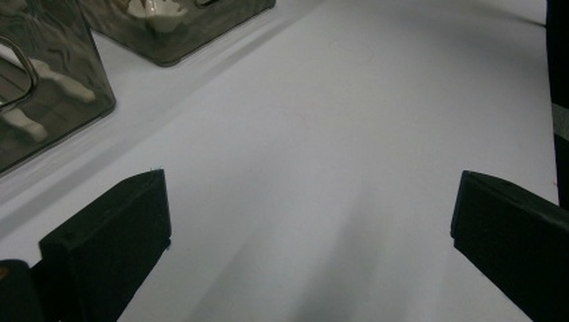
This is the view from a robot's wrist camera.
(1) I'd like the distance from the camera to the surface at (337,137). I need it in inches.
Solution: 7.5 inches
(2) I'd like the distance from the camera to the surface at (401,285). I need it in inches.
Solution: 5.3 inches
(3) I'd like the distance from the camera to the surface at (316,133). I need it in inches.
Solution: 7.5 inches
